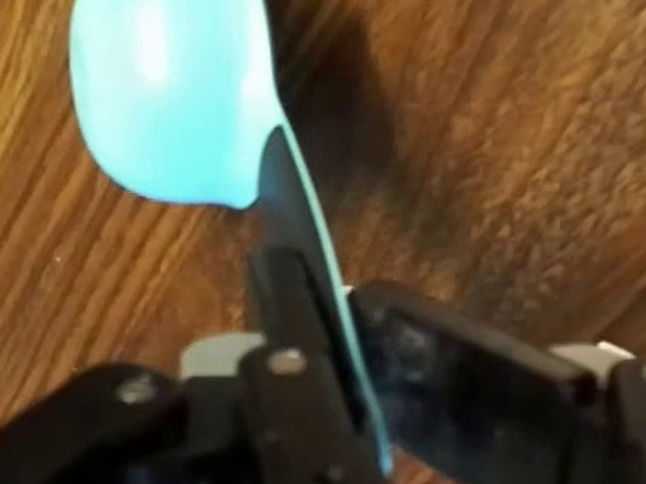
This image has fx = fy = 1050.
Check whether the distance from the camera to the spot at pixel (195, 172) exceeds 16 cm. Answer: Yes.
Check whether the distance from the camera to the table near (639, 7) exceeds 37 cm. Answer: No.
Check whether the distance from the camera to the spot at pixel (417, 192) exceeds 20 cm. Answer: Yes.
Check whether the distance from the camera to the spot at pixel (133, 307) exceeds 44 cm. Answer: No.
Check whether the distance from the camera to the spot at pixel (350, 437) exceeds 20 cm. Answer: No.
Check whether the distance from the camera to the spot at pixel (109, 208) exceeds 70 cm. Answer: No.
